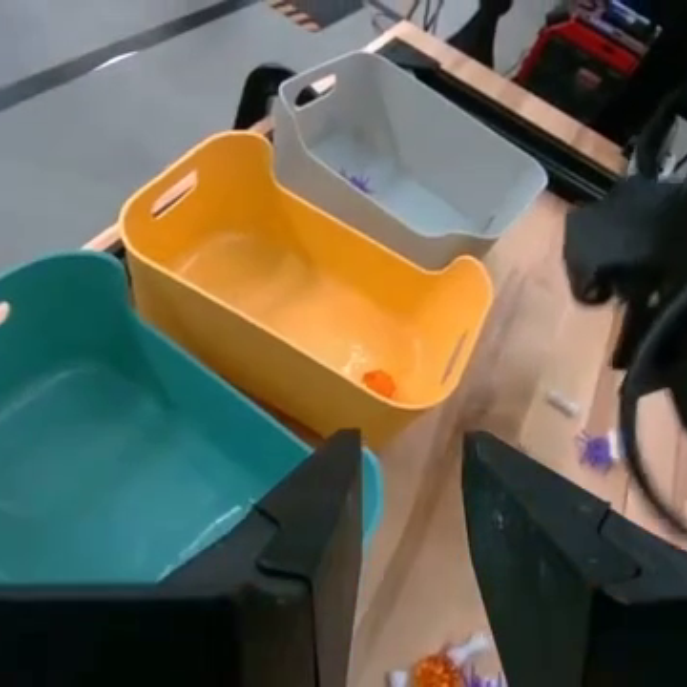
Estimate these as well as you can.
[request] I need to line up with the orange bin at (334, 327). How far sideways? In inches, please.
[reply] left: 1.1 in
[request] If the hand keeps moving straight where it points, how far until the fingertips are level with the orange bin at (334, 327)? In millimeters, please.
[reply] 312 mm
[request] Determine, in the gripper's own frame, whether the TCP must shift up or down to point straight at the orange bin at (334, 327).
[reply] down
